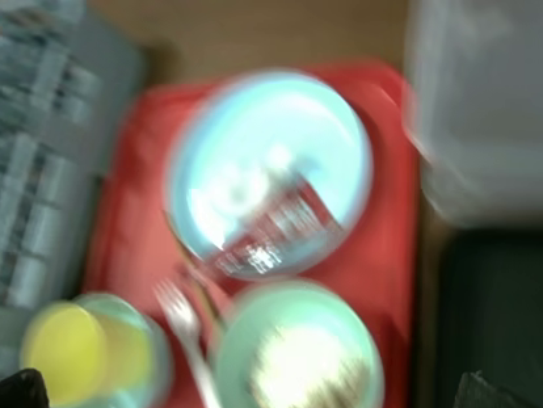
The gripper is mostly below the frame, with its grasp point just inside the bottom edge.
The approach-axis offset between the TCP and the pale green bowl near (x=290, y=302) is 20 centimeters.
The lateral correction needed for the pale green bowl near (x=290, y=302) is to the right.
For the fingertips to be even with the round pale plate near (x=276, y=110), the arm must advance 33 centimeters.
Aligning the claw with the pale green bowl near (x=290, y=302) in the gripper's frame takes 3 centimeters right and 11 centimeters down.
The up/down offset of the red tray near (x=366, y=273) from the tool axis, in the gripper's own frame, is 10 centimeters down.
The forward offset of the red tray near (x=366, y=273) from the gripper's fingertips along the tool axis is 22 centimeters.
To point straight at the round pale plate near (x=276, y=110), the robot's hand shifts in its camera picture up.
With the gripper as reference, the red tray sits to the right.
